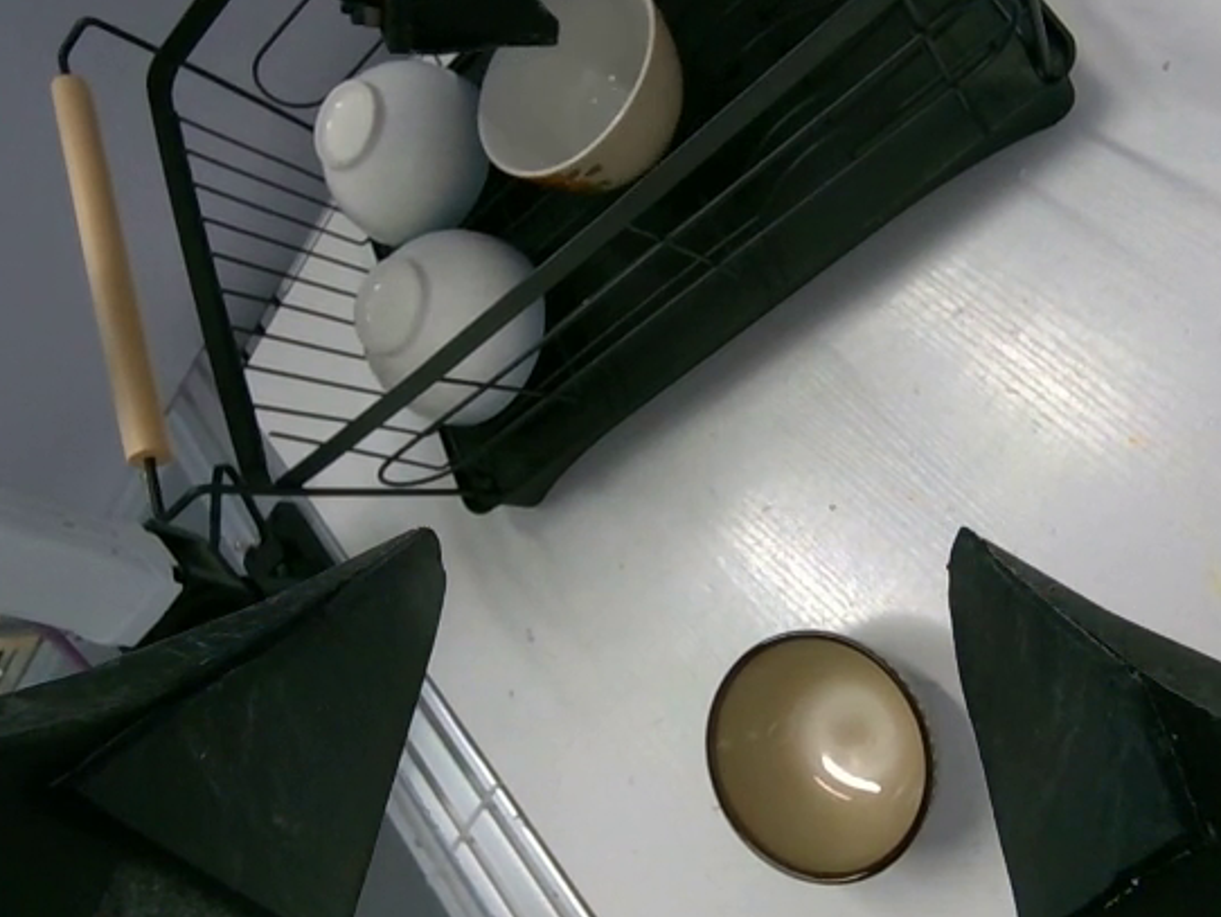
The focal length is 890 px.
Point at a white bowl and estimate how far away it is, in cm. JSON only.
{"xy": [577, 111], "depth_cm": 48.5}
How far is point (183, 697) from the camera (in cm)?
8.0
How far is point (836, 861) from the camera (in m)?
0.41
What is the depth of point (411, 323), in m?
0.48
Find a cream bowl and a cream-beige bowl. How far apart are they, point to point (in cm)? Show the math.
Cream bowl: at (442, 278), depth ≈ 48.3 cm
Cream-beige bowl: at (818, 742), depth ≈ 45.4 cm
Difference across the image ≈ 31.7 cm
Depth difference = 48.3 − 45.4 = 2.9 cm
Total distance = √(difference across the image² + depth difference²) = √(31.7² + 2.9²) = 31.8 cm
